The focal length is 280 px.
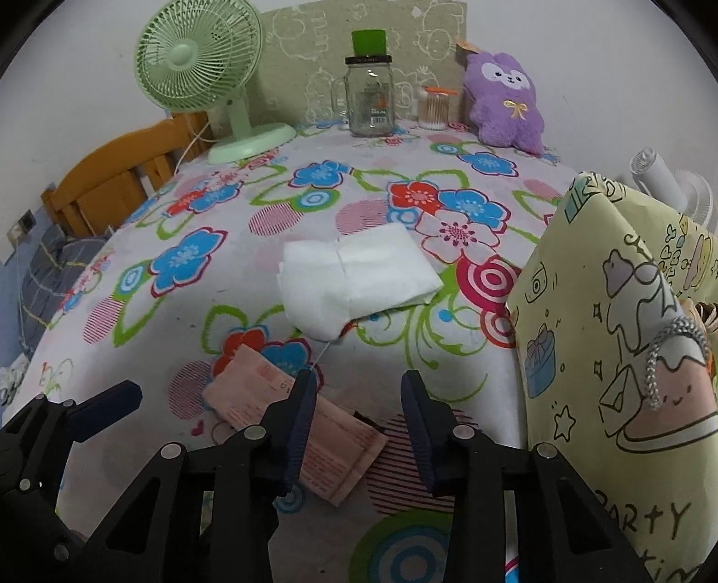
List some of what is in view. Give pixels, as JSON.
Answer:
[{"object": "yellow gift bag", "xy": [627, 342]}]

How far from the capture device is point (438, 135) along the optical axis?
40.0 cm

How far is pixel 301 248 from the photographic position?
176 mm

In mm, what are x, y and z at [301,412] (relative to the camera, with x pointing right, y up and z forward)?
(-20, -41, 90)

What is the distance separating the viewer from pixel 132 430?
0.382ft

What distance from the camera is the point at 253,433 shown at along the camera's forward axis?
73 mm

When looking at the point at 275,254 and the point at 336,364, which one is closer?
the point at 336,364

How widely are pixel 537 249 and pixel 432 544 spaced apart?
0.138m

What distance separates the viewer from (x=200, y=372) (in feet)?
0.475

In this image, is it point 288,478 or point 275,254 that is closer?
point 288,478

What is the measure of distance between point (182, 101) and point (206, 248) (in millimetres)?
285

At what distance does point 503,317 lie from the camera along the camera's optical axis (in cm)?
15.6

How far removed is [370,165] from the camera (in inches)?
12.53

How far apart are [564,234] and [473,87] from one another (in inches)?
17.41

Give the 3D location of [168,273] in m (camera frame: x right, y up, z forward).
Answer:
(-0.171, 0.018, 0.213)

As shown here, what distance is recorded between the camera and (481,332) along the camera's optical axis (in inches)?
5.91

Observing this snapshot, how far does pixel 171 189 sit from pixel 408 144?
38.2 cm

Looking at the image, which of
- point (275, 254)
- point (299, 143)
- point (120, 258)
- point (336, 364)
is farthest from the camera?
point (299, 143)
